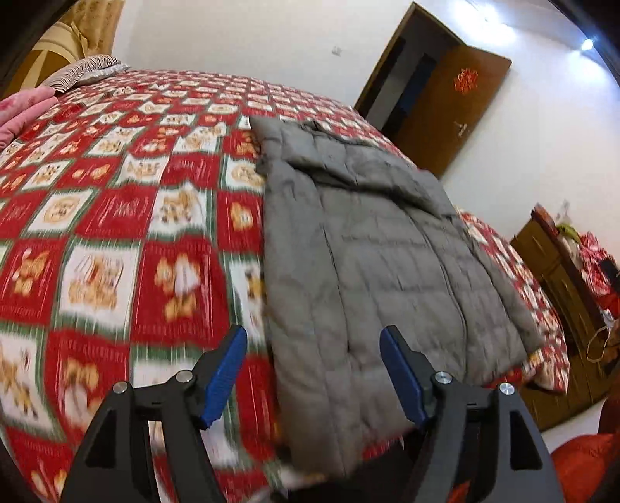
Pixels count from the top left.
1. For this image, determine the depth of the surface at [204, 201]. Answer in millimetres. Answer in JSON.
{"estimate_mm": 236}
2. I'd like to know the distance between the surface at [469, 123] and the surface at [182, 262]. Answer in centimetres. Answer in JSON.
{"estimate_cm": 252.8}
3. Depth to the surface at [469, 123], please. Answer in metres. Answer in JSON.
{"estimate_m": 1.600}
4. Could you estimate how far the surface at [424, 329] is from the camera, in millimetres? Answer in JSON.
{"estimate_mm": 221}
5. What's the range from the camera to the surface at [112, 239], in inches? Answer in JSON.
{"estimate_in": 6.2}
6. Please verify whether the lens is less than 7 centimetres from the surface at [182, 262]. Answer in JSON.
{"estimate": false}
